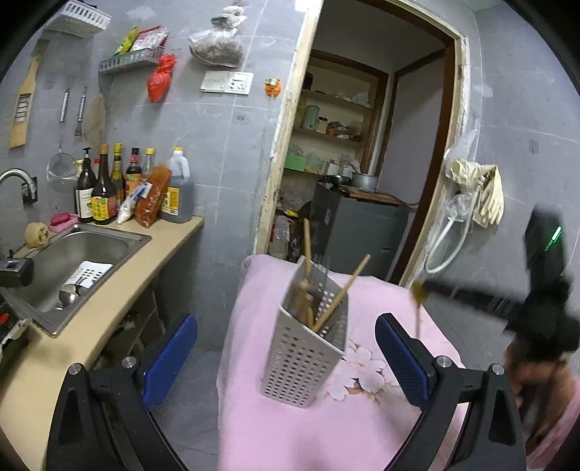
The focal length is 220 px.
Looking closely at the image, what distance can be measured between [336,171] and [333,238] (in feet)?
3.142

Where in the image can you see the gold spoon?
(419,293)

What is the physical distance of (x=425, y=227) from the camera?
872 mm

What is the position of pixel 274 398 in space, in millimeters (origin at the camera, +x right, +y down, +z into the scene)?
(-16, 197, 256)

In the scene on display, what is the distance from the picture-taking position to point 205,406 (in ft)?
2.622

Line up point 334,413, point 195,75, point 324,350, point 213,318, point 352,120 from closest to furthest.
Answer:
point 324,350, point 334,413, point 195,75, point 213,318, point 352,120

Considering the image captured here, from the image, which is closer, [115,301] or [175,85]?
[115,301]

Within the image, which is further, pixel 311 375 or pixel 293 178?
pixel 293 178

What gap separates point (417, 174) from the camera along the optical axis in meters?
1.181

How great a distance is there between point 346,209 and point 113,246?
1075 mm

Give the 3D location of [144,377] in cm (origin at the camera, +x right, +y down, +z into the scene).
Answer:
(-5.0, 4.4, 5.8)

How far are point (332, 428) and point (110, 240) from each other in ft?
2.356

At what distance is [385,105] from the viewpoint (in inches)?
61.11

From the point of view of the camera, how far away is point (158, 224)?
0.654 meters

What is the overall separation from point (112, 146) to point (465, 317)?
1589mm

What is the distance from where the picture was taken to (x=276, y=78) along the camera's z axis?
580 millimetres

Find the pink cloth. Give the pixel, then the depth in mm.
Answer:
[290,428], 221 mm

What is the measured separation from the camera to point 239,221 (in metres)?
0.801

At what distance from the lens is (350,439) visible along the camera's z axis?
21.1cm
